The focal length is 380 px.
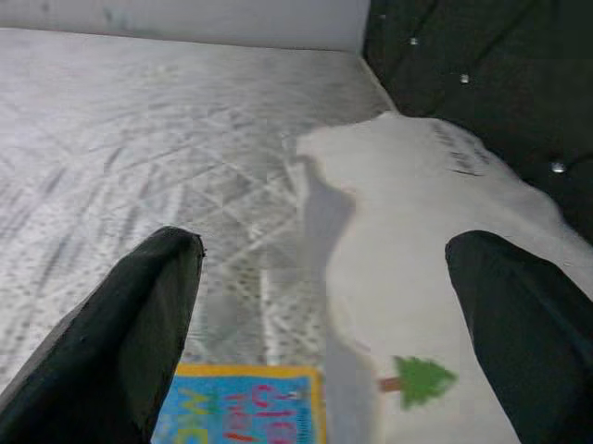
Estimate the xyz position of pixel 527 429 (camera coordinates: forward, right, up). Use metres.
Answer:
(0.073, 0.044, -0.040)

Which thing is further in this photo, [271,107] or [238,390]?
[271,107]

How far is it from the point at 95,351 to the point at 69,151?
79.4 cm

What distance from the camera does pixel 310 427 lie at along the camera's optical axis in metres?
0.39

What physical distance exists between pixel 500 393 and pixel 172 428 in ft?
1.23

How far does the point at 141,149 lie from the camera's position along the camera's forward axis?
745 mm

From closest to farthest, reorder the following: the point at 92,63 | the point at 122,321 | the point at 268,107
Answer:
the point at 122,321
the point at 268,107
the point at 92,63

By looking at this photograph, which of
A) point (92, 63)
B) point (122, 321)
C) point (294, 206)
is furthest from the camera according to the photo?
point (92, 63)

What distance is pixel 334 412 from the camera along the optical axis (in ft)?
1.15

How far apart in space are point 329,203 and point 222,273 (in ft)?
0.59

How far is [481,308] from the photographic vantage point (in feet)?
0.29

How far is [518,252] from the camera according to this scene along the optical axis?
83 mm

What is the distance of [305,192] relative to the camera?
1.820ft

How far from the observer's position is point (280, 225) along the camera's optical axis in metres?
0.62

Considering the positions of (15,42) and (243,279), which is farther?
(15,42)

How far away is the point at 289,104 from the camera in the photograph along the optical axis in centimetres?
96.5

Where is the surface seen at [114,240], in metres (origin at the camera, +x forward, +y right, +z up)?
(0.552, -0.269, -0.032)

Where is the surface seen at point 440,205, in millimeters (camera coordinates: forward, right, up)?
(405, 153, 15)

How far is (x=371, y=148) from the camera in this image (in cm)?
52.1

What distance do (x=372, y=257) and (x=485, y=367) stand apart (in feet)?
1.00

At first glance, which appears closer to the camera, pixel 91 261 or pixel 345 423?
pixel 345 423

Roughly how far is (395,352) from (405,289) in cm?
6.0

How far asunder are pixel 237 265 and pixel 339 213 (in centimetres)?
17.9
